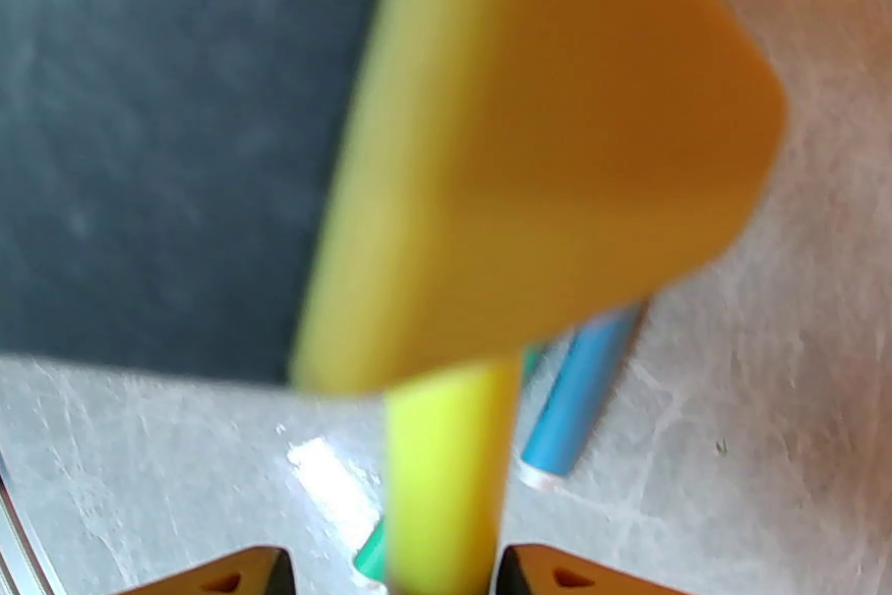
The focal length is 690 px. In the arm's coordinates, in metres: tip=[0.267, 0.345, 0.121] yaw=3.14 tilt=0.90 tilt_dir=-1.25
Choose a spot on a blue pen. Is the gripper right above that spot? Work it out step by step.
Blue pen: at (590, 366)
Going straight down, the gripper lands at: (391, 553)
Offset right in the image: about 0.022 m
Offset up in the image: about 0.038 m
Image right, in the arm's axes = (cos(yaw), sin(yaw)) = (cos(3.14), sin(3.14)) = (-1.000, 0.002)
Image up, in the arm's axes = (-sin(yaw), cos(yaw)) = (-0.002, -1.000)
Move = offset right * image right + offset up * image up = 0.022 * (-1.000, 0.002) + 0.038 * (-0.002, -1.000) = (-0.022, -0.038) m
Target = tip + move = (0.267, 0.345) + (-0.022, -0.038) = (0.245, 0.307) m
Distance to move = sqrt((-0.022)^2 + (-0.038)^2) = 0.044 m
Lined up (within 0.02 m)? 0.044 >= 0.02, so no
